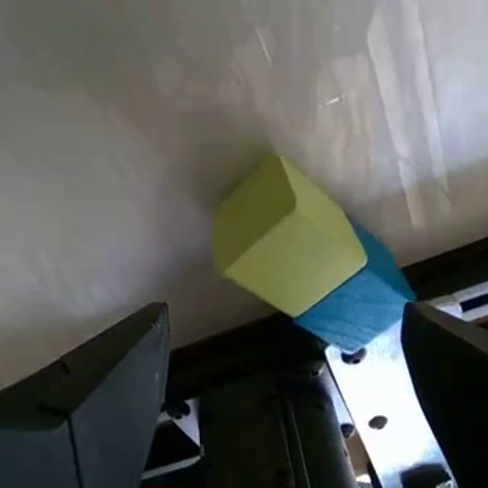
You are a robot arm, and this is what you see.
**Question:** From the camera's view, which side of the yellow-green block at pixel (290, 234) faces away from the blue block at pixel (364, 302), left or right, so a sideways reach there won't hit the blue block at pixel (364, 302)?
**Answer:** Left

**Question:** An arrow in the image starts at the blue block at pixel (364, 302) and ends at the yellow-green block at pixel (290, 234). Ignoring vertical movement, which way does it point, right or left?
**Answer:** Left

